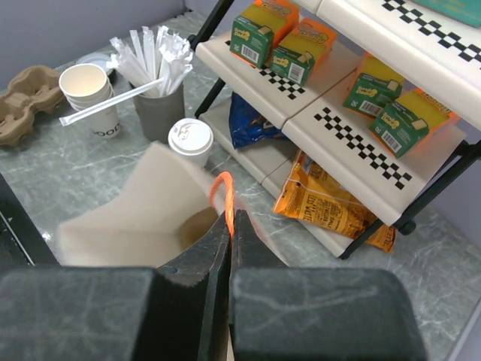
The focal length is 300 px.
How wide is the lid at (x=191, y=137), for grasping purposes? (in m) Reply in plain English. Something like 0.086 m.
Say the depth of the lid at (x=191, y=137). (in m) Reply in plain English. 0.590 m or so.
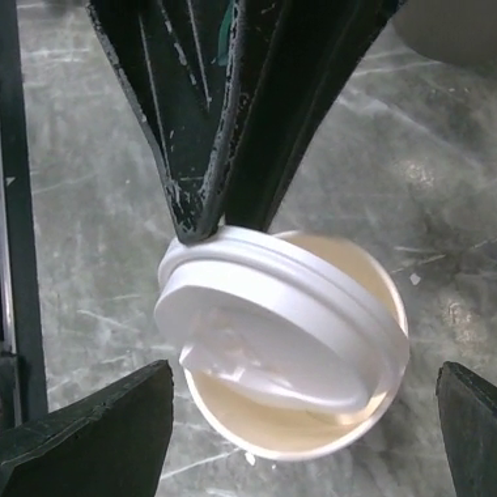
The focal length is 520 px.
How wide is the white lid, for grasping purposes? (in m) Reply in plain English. Something like 0.082 m.
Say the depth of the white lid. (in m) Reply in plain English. 0.145 m or so.
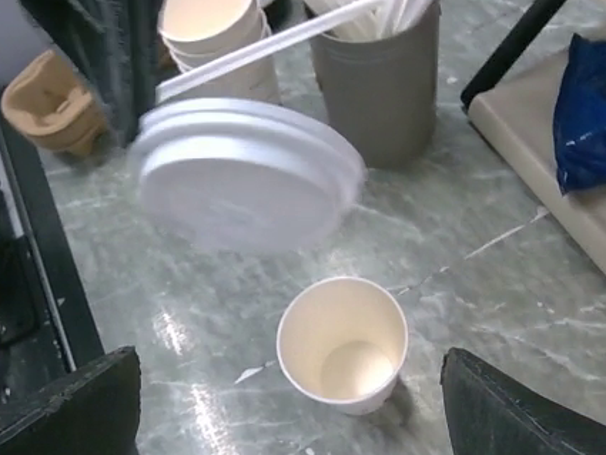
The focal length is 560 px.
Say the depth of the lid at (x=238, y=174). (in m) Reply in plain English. 0.188 m or so.
